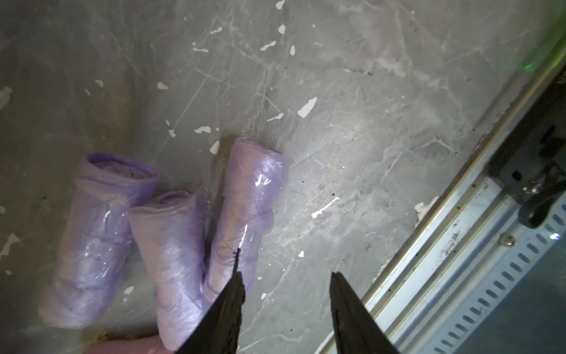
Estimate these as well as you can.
Query: Say the depth of pixel x=382, y=296.
Result: 0.189 m, roughly.
Query: Which of these is closer to the viewer: pixel x=181, y=100 or pixel x=306, y=232?
Result: Looks like pixel x=181, y=100.
Query: Depth of pixel x=192, y=50 from the viewer?
Result: Estimated at 0.122 m.
Query: What's the distance from my viewpoint to pixel x=338, y=315?
Result: The camera is 0.081 m from pixel x=338, y=315.
Query: Guess how far pixel x=461, y=321 is from the lens.
Result: I'd say 0.205 m.
